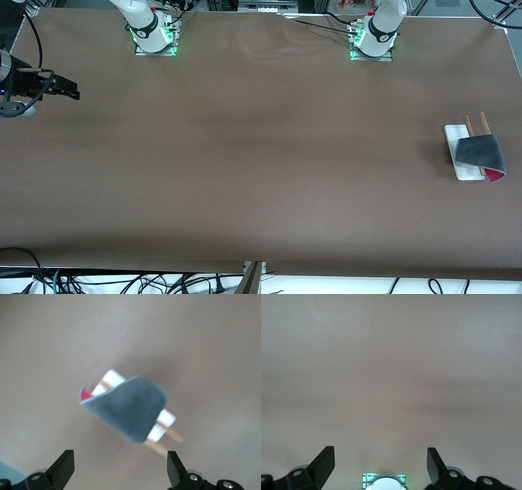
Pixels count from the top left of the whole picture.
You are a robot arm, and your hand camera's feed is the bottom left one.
State the gripper-frame displacement from the fingertips to the towel seen at column 128, row 410.
Answer: Right 4mm; up 19mm; forward 137mm
